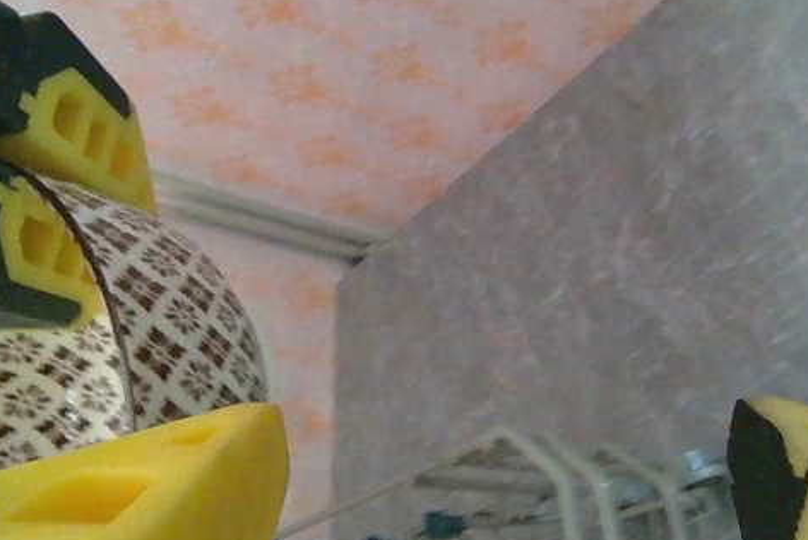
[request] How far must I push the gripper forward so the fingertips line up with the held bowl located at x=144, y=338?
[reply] Ignoring sideways offset, the held bowl located at x=144, y=338 is ahead of the fingertips along the tool axis by 22 mm.
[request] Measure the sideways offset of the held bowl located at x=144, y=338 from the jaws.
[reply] The left/right gap between the gripper fingers and the held bowl located at x=144, y=338 measures 62 mm left.
